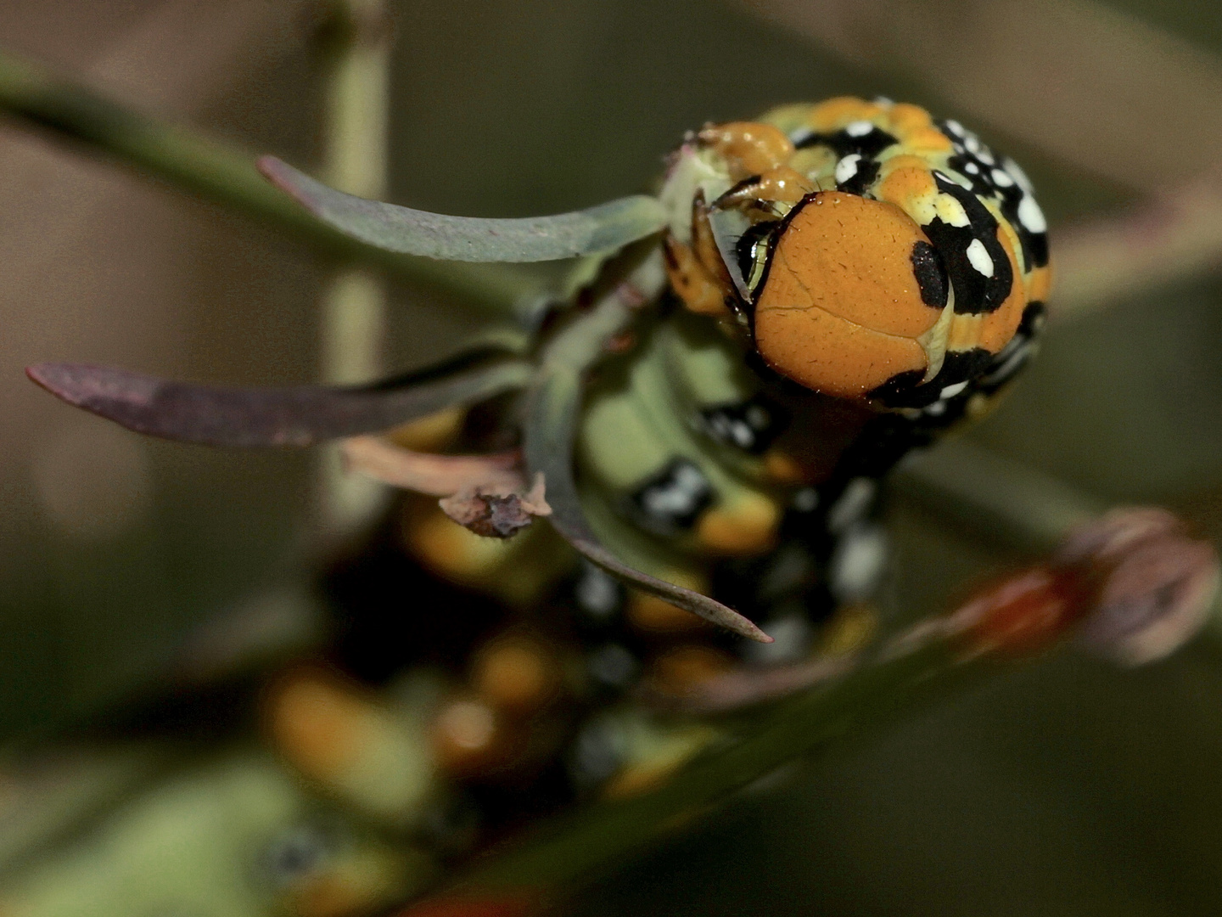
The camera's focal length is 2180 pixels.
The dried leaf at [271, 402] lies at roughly 6.2 cm from the camera.
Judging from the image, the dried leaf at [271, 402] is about 1.4 cm long.
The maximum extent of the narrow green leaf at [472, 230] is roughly 1.0 cm.
